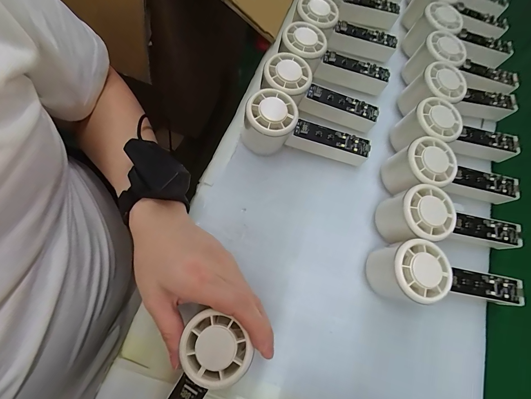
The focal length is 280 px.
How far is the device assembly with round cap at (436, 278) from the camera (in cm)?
27.7
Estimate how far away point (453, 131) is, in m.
0.318
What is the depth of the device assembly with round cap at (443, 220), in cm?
30.9
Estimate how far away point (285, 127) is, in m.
0.305
